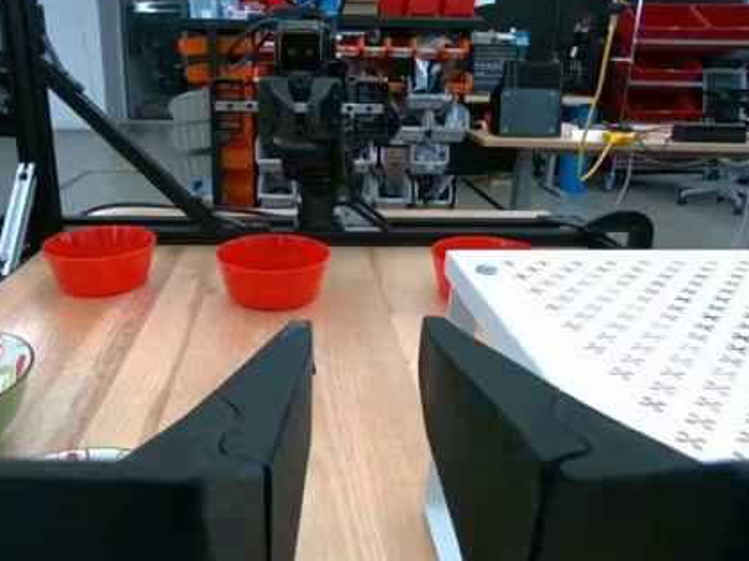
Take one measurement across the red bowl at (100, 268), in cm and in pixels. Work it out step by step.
Actual size ≈ 10.6 cm
Edges: (49, 260), (151, 260)
Apparent size = 151 - 49 = 102 px
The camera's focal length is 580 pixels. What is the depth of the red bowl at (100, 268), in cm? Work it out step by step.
Distance = focal length * actual size / apparent size = 580 * 10.6 / 102 = 60.3 cm
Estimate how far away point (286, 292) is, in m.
0.582
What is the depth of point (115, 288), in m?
0.629
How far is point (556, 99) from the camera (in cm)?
249.4
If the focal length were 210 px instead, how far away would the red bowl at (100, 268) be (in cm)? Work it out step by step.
Distance = focal length * actual size / apparent size = 210 * 10.6 / 102 = 21.8 cm
